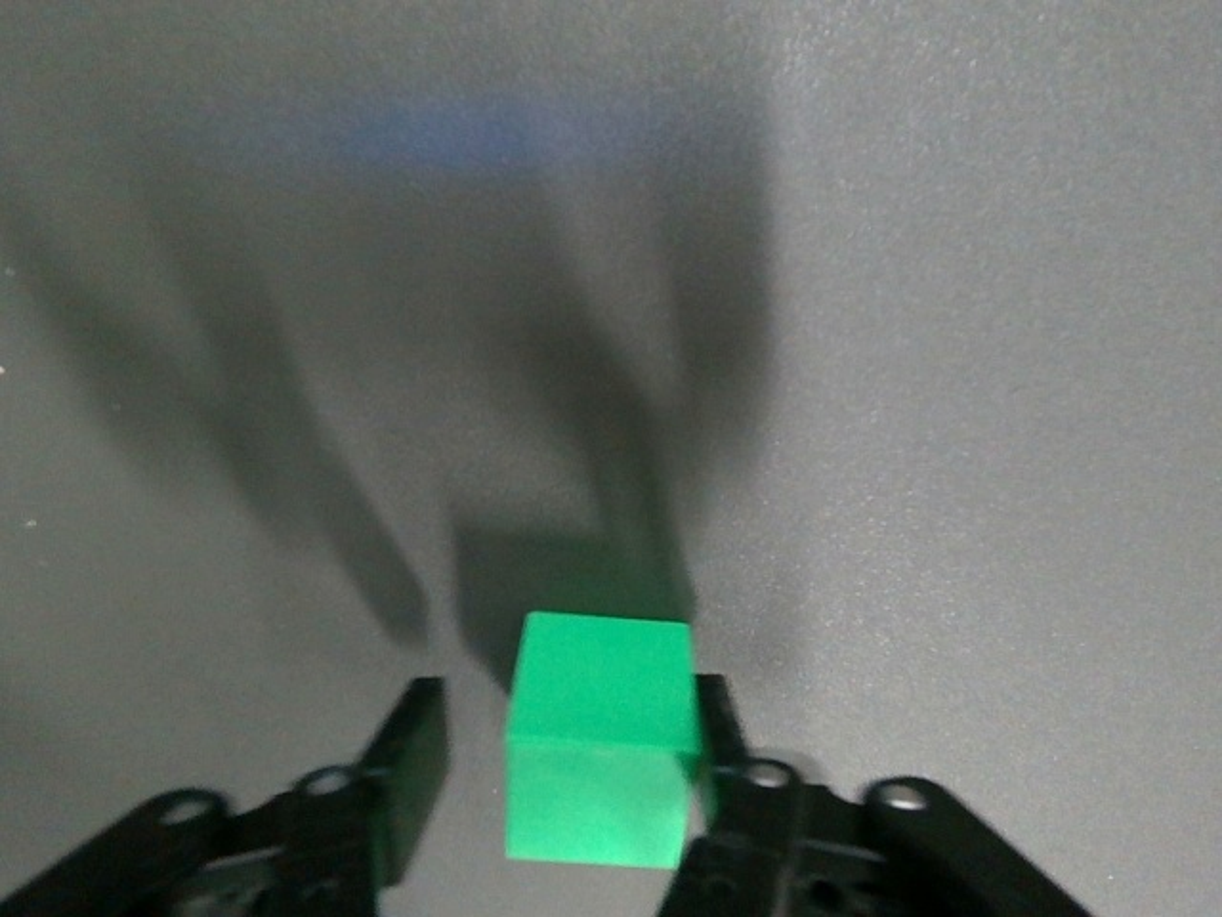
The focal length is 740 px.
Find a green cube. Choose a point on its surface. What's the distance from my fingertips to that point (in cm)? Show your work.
Where the fingertips would meet: at (570, 746), depth: about 16.4 cm
Green cube: at (604, 717), depth: about 13.4 cm
Forward = object depth - fingertip depth = 13.4 - 16.4 = -3.0 cm
Right of the fingertips: about 0.8 cm
Down from the fingertips: about -1.7 cm
Straight-line distance = sqrt(forward^2 + right^2 + down^2) = sqrt((-3.0)^2 + 0.8^2 + (-1.7)^2) = 3.5 cm
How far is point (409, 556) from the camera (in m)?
0.150
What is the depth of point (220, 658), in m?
0.163
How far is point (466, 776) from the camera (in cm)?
18.0
